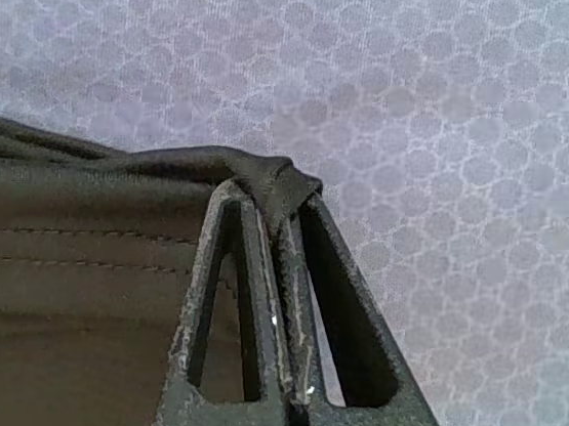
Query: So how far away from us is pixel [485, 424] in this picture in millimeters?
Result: 183
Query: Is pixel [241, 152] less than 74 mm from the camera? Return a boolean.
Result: False
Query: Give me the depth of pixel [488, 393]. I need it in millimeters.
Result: 183
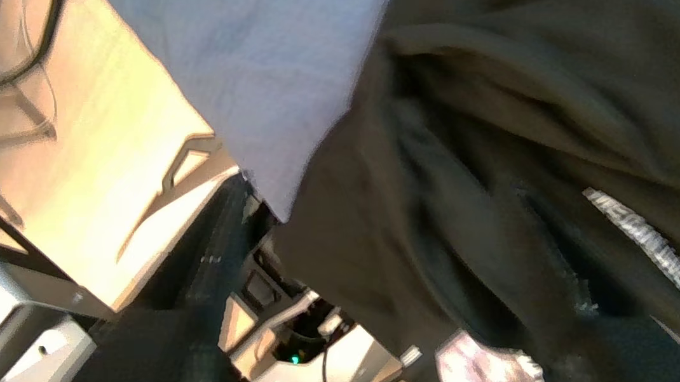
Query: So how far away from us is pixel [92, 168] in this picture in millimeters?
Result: 1273
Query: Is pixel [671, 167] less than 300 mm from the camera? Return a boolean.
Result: True
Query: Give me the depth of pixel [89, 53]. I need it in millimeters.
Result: 1135
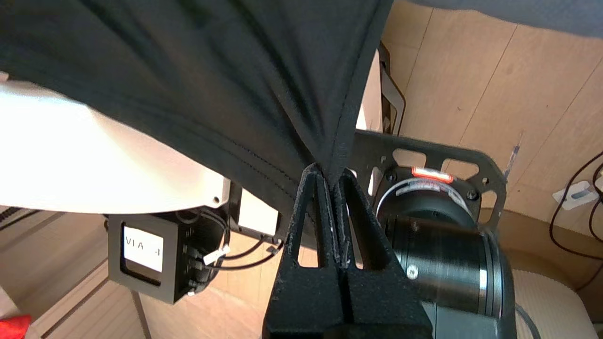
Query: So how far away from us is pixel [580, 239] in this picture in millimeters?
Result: 785
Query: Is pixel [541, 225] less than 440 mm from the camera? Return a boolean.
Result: False
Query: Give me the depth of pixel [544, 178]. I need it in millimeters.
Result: 763
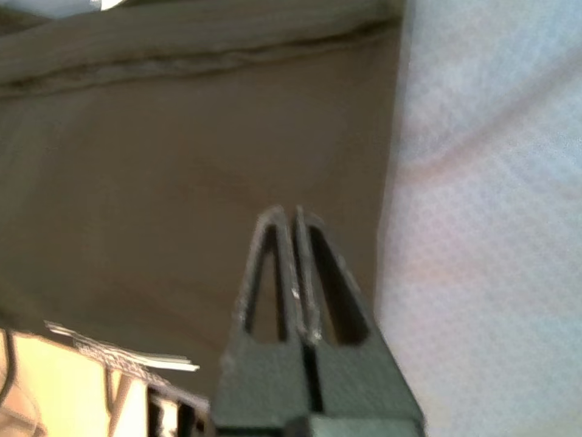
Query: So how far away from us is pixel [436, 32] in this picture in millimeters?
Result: 225
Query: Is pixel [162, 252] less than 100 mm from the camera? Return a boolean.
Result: False
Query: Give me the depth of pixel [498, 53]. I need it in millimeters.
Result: 217
